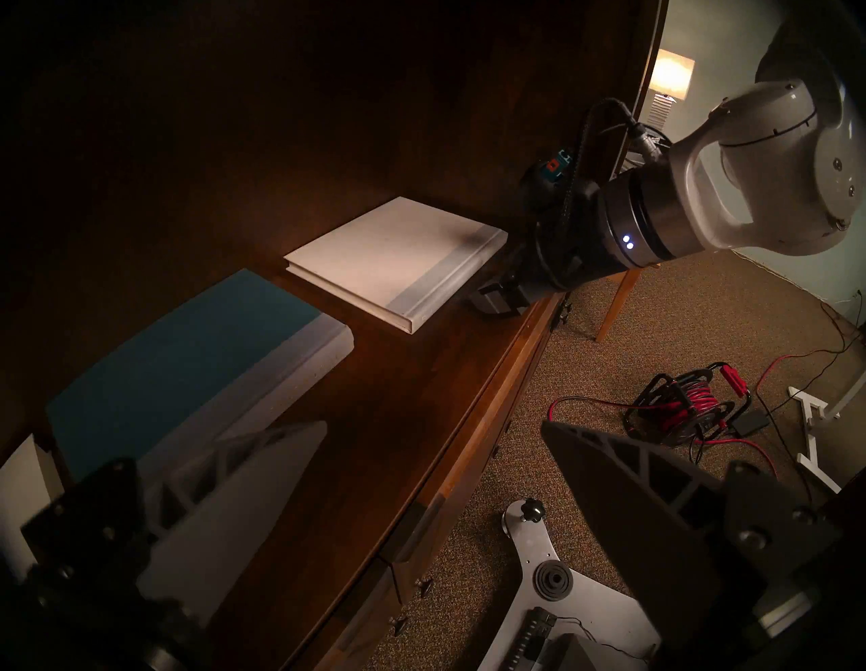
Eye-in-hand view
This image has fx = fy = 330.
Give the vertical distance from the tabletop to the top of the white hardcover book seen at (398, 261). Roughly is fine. 2cm
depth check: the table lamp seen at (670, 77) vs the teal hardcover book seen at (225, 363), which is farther the table lamp
